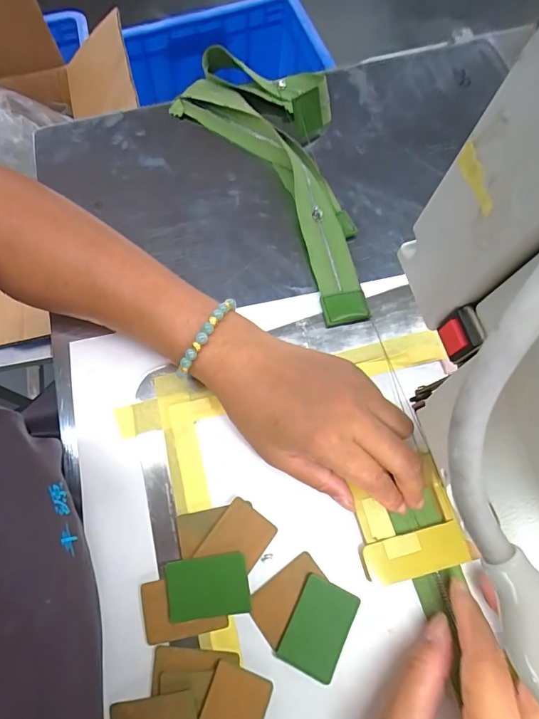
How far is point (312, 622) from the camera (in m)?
0.250
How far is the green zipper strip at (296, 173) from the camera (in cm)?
34.8
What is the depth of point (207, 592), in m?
0.257
